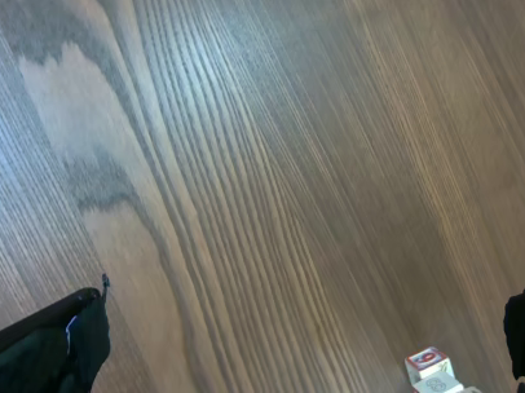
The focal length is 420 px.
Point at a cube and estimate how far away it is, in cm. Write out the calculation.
Position in the image: (427, 362)
Endpoints: (406, 369), (448, 360)
Size in pixels = √((448 − 406)² + (369 − 360)²) = 43 px
Physical size ≈ 3.7 cm
Distance = focal length × physical size / size in pixels = 420 × 3.7 / 43 = 36.1 cm
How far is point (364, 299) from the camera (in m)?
0.364
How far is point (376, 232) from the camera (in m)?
0.373
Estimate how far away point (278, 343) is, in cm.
34.2
